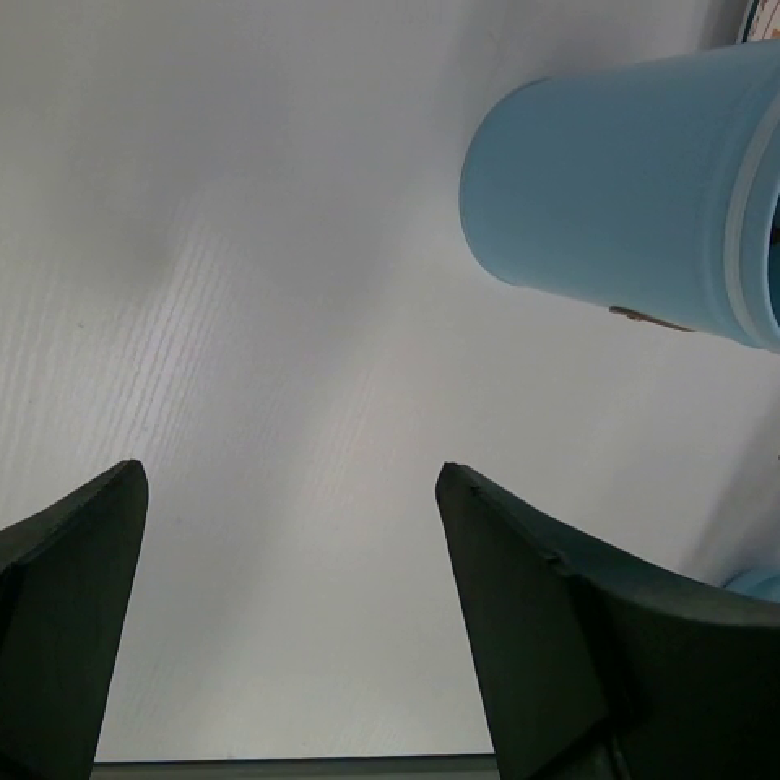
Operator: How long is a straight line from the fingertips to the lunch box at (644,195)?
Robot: 17.0 cm
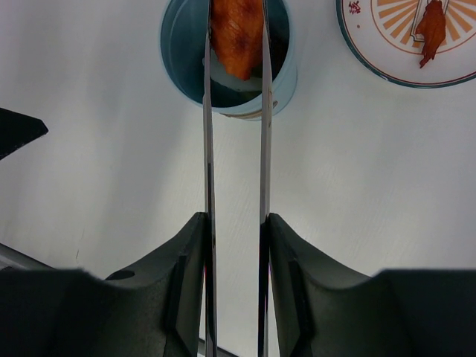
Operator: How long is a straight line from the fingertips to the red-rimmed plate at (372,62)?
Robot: 27.3 cm
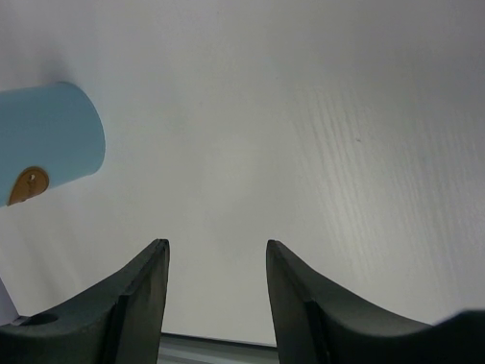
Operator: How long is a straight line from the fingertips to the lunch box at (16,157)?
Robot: 24.6 cm
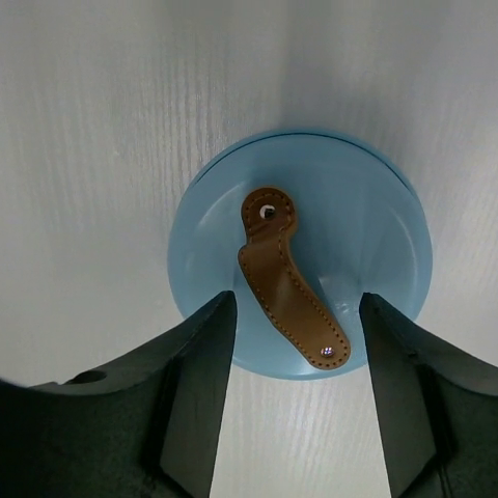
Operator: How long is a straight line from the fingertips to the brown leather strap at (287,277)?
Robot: 1.3 cm
